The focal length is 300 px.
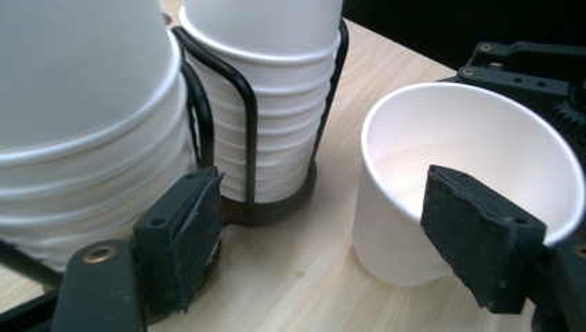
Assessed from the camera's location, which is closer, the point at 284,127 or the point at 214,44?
the point at 214,44

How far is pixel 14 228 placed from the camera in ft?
0.318

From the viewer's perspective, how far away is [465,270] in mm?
79

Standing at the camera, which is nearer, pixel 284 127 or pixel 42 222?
pixel 42 222

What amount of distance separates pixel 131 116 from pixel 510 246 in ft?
0.347

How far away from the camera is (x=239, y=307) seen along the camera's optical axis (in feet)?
0.629

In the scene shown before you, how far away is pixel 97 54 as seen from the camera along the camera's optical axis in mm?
77

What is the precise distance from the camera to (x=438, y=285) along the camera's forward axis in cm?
21.9

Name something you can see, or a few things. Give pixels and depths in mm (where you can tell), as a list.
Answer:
- single upright white cup (469, 139): 168 mm
- black wire holder (250, 123)

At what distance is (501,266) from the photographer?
0.067 metres

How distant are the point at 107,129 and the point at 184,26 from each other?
0.081m

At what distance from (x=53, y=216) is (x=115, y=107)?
4.3 cm

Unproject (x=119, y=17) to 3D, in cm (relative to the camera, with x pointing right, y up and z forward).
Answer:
(-4.7, 4.0, 8.1)

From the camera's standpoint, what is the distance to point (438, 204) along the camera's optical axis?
90mm

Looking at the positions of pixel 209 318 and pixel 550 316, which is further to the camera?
pixel 209 318

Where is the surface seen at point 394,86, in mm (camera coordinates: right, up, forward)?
(130, 103, 384)

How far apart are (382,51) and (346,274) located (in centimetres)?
34.6

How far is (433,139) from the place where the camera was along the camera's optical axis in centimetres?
17.6
